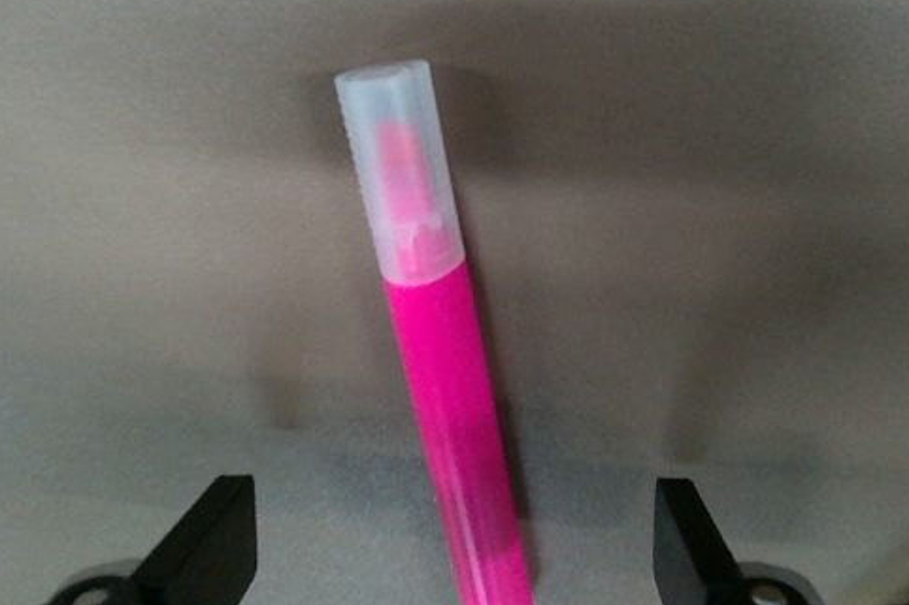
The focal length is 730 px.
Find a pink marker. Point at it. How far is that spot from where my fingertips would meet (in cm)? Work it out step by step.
Where the fingertips would meet: pixel (456, 499), depth ≈ 16.4 cm
Pink marker: pixel (389, 106), depth ≈ 11.7 cm
Forward = object depth − fingertip depth = 11.7 − 16.4 = -4.7 cm
Right of the fingertips ≈ -0.8 cm
Down from the fingertips ≈ -8.1 cm
Total distance = √(forward² + right² + down²) = √((-4.7)² + (-0.8)² + (-8.1)²) = 9.4 cm
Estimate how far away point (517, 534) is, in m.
0.156
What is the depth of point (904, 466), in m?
0.145
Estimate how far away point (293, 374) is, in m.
0.146
